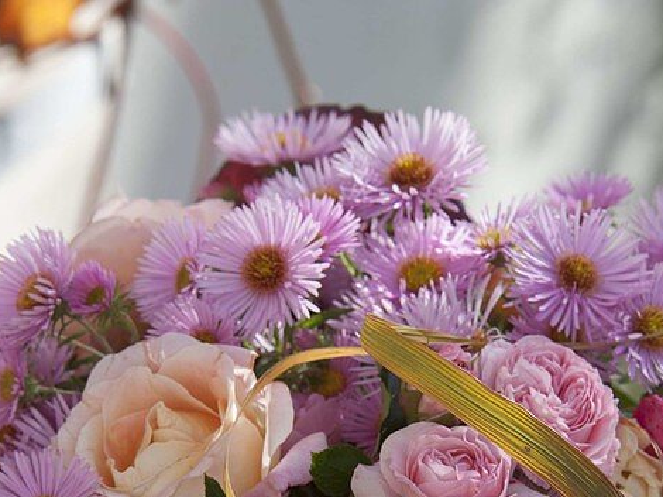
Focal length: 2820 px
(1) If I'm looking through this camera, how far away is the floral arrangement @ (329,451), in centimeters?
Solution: Roughly 100.5 cm from the viewpoint.
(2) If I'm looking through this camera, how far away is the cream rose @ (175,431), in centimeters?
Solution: Roughly 100.5 cm from the viewpoint.
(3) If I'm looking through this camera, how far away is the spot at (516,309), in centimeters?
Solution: Roughly 105.6 cm from the viewpoint.
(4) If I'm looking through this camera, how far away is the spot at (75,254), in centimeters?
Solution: Roughly 107.6 cm from the viewpoint.
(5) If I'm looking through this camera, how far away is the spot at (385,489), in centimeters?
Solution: Roughly 99.3 cm from the viewpoint.
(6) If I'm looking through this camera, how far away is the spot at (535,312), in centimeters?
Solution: Roughly 104.2 cm from the viewpoint.
